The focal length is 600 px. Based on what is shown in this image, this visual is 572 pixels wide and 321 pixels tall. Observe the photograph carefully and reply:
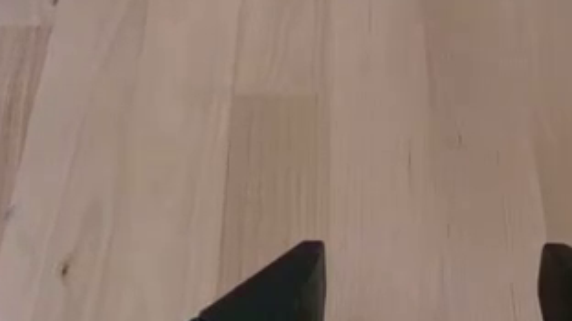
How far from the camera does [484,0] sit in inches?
11.81

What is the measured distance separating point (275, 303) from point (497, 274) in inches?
7.36

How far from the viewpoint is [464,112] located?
0.274 meters

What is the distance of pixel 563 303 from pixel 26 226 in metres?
0.243

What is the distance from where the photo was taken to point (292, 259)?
3.82 inches

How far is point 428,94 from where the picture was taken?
0.280 m

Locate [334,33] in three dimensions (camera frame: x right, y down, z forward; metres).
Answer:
(0.025, -0.064, 0.301)

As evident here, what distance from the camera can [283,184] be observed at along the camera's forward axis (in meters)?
0.269

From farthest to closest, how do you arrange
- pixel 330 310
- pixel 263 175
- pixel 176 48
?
1. pixel 176 48
2. pixel 263 175
3. pixel 330 310

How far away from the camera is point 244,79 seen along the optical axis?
0.295m

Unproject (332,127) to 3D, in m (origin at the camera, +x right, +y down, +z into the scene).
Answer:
(0.023, -0.015, 0.279)

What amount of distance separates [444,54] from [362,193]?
0.278 ft

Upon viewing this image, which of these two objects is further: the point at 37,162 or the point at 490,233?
the point at 37,162

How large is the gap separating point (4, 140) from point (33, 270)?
0.220 feet

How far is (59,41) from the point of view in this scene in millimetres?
318

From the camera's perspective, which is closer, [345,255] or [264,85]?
[345,255]

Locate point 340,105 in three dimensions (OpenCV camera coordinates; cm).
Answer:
(2.6, -2.6, 28.3)

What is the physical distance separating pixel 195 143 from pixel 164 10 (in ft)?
0.265

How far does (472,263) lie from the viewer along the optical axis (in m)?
0.243

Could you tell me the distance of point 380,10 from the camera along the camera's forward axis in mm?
304

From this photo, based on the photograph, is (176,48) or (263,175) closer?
(263,175)

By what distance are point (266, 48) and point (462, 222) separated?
0.129m

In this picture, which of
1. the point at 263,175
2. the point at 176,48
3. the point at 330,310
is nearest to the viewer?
the point at 330,310
